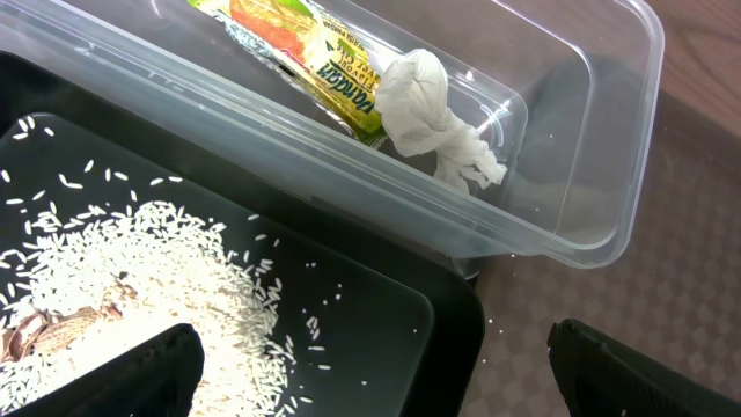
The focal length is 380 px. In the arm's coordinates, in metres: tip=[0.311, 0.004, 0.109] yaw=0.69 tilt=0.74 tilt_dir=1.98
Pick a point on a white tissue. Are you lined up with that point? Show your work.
White tissue: at (423, 126)
Spot straight below the gripper: (316, 322)
Gap right in the image: about 0.043 m
Gap up in the image: about 0.098 m
Image right, in the arm's axes = (cos(yaw), sin(yaw)) = (cos(0.69), sin(0.69)) = (0.771, 0.637)
Image up, in the arm's axes = (-sin(yaw), cos(yaw)) = (-0.637, 0.771)
Move = gap right * image right + gap up * image up = 0.043 * (0.771, 0.637) + 0.098 * (-0.637, 0.771) = (-0.029, 0.103) m
New position = tip + move = (0.311, 0.004) + (-0.029, 0.103) = (0.282, 0.107) m
Distance to move = sqrt((-0.029)^2 + 0.103^2) = 0.107 m
Lined up (within 0.02 m)? 0.107 >= 0.02, so no
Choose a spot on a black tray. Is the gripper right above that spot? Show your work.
Black tray: at (402, 326)
Spot straight below the gripper: (316, 322)
Gap right in the image: about 0.049 m
Gap up in the image: about -0.002 m
Image right, in the arm's axes = (cos(yaw), sin(yaw)) = (cos(0.69), sin(0.69)) = (0.771, 0.637)
Image up, in the arm's axes = (-sin(yaw), cos(yaw)) = (-0.637, 0.771)
Move = gap right * image right + gap up * image up = 0.049 * (0.771, 0.637) + (-0.002) * (-0.637, 0.771) = (0.039, 0.030) m
New position = tip + move = (0.311, 0.004) + (0.039, 0.030) = (0.350, 0.034) m
Distance to move = sqrt(0.039^2 + 0.030^2) = 0.049 m
Lined up (within 0.02 m)? 0.049 >= 0.02, so no
